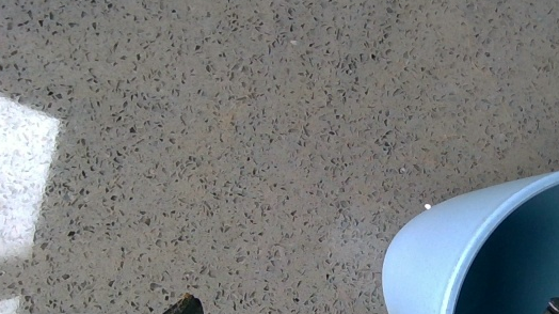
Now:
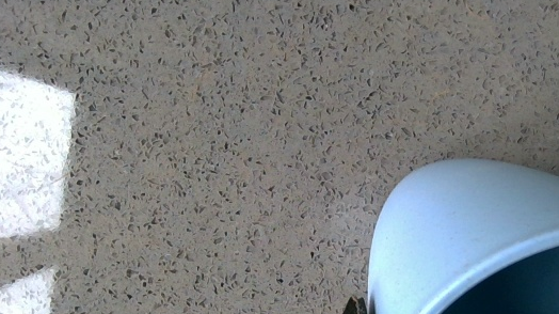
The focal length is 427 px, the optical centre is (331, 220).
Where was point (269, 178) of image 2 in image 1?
[292, 203]
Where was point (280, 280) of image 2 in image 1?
[296, 299]
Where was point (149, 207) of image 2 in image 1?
[178, 225]
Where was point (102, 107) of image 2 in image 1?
[142, 129]
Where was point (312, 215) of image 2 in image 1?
[329, 239]
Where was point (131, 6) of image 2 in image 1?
[177, 43]
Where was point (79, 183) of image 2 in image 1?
[113, 198]
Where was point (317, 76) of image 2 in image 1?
[340, 114]
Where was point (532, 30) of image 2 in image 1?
[528, 86]
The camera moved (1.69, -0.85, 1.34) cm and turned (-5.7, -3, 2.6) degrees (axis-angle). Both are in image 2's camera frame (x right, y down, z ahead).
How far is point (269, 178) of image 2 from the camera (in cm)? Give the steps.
In image 1: (292, 203)
Lens distortion: small
Without the rotation = (292, 203) rotated by (5.7, 3, -2.6) degrees = (313, 162)
Shift in x = 313 - 269 = 44 px
Pixels from centre = 313 - 331 = -18 px
Depth = (focal length * move right - pixels from centre * move ahead) / shift = (427 * 1.69 - (-18) * 1.34) / 44 = (721.63 - (-24.12)) / 44 = 745.75 / 44 = 16.9 cm
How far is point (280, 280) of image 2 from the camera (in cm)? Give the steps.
In image 1: (296, 299)
Lens distortion: small
Without the rotation = (296, 299) rotated by (5.7, 3, -2.6) degrees = (321, 257)
Shift in x = 321 - 280 = 41 px
Pixels from centre = 321 - 331 = -10 px
Depth = (focal length * move right - pixels from centre * move ahead) / shift = (427 * 1.69 - (-10) * 1.34) / 41 = (721.63 - (-13.4)) / 41 = 735.03 / 41 = 17.9 cm
